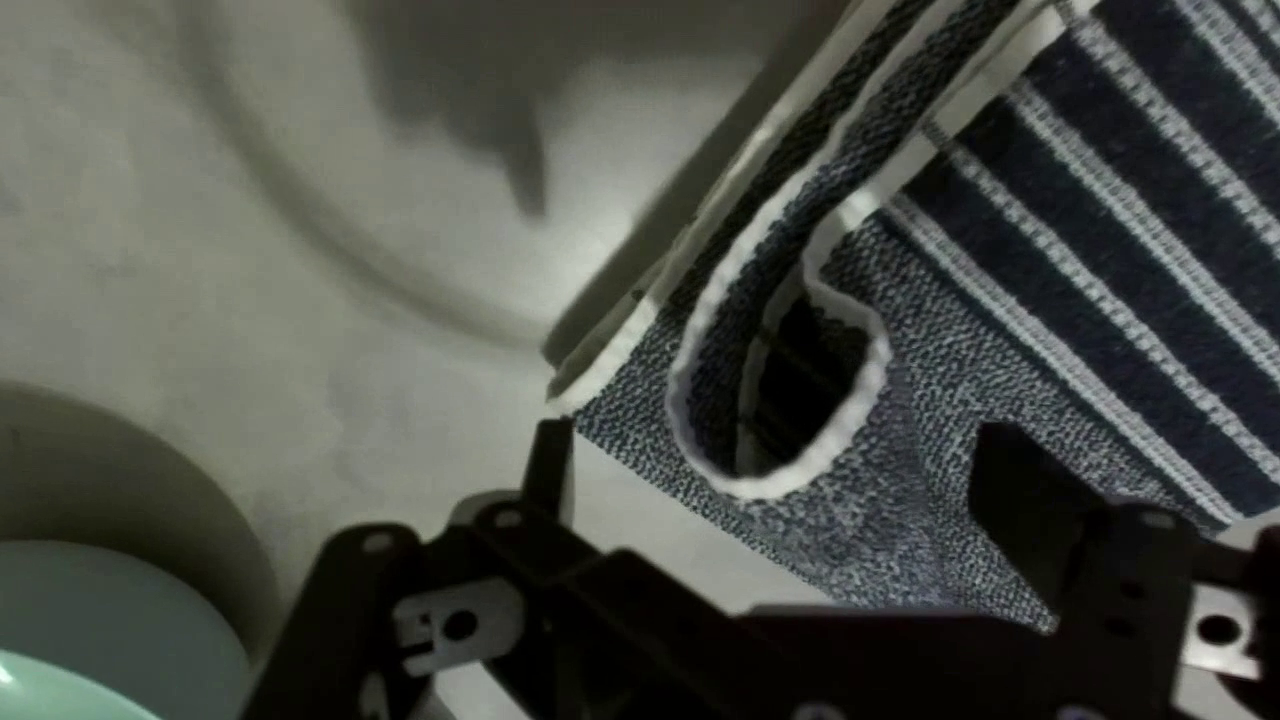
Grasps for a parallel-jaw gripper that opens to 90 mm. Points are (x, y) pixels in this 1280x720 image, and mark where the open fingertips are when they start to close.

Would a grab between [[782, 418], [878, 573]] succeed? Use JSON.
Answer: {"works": false, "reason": "finger_hits_object"}

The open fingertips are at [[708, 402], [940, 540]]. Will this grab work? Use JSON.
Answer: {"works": false, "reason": "too_narrow"}

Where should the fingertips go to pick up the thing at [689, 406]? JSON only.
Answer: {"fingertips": [[707, 517], [958, 395]]}

